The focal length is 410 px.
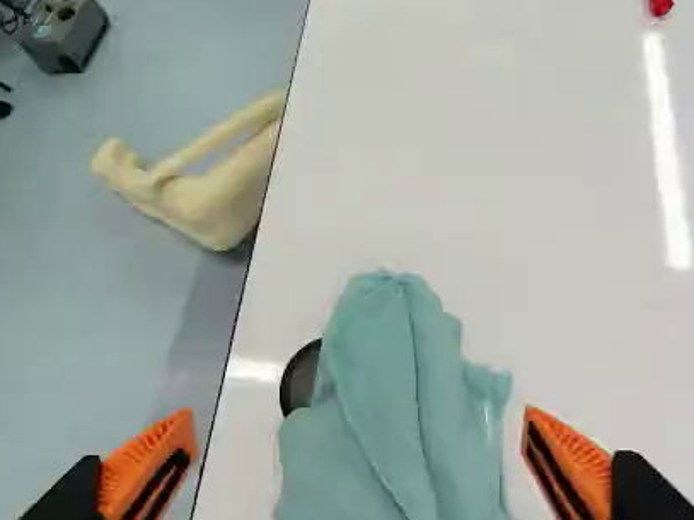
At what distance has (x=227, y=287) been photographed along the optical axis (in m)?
1.284

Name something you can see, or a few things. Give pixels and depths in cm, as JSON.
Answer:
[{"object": "dark disc", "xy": [299, 381], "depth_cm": 30.5}, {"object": "green towel", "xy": [398, 456], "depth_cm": 23.5}]

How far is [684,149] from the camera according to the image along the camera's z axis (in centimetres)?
36.7

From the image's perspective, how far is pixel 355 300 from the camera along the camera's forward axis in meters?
0.298

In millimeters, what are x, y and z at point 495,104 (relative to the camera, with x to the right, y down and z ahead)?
(145, -148, 425)

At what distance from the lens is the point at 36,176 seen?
1725mm

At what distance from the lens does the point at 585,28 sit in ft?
1.513

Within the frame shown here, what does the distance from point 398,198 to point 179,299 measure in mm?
1092

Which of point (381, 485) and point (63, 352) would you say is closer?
point (381, 485)

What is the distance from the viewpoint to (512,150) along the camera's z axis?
394 mm

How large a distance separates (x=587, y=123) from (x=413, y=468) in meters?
0.350

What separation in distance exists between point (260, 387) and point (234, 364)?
0.107ft

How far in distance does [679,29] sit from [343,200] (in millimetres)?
386

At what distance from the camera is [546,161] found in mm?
382

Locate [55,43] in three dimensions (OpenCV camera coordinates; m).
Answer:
(-1.244, -0.910, 1.918)

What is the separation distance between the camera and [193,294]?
1.296m

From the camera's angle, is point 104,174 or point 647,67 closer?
point 647,67

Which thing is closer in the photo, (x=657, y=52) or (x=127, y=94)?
(x=657, y=52)
